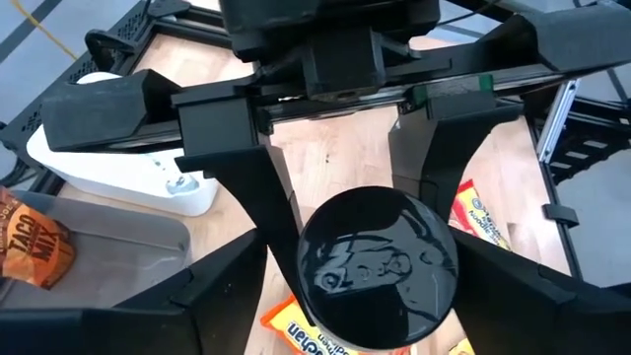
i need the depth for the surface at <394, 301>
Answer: about 85 mm
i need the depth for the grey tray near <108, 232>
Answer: about 373 mm
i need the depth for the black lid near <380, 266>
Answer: about 89 mm
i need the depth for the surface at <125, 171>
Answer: about 422 mm
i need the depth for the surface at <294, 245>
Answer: about 117 mm
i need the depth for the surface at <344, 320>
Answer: about 84 mm
